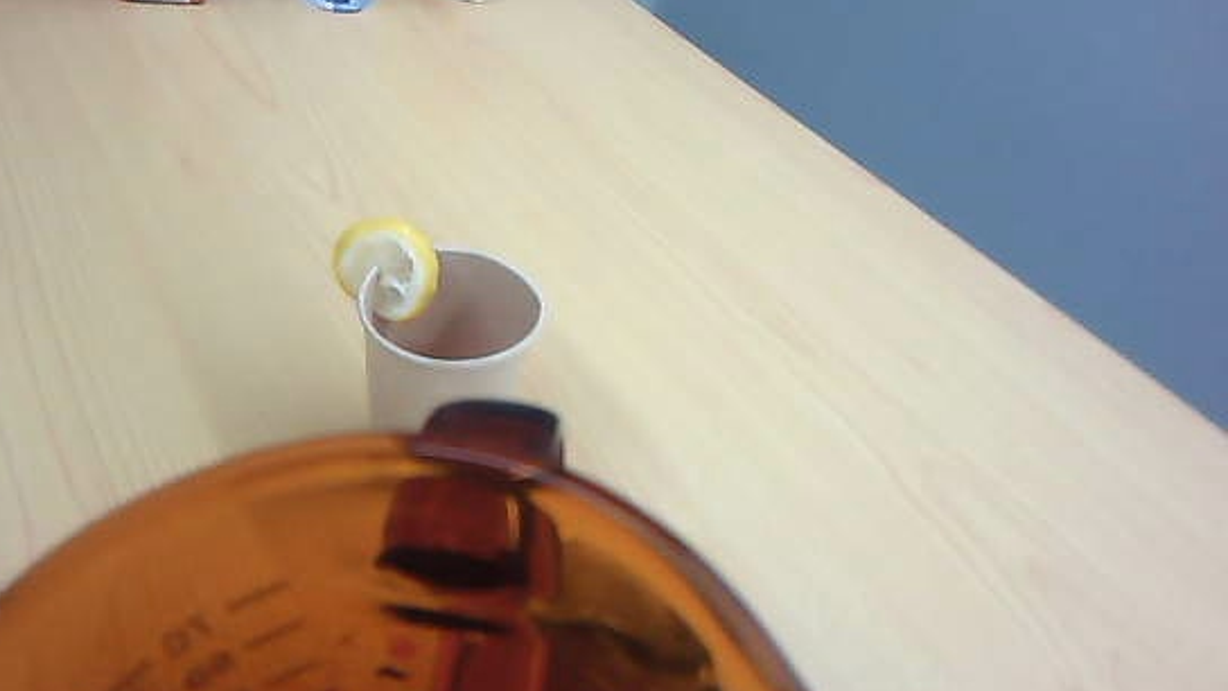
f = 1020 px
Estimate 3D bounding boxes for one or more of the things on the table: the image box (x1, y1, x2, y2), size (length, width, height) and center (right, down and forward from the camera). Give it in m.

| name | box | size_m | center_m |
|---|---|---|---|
| white paper cup | [357, 248, 546, 431] | [0.075, 0.063, 0.095] | [-0.071, 0.019, 0.433] |

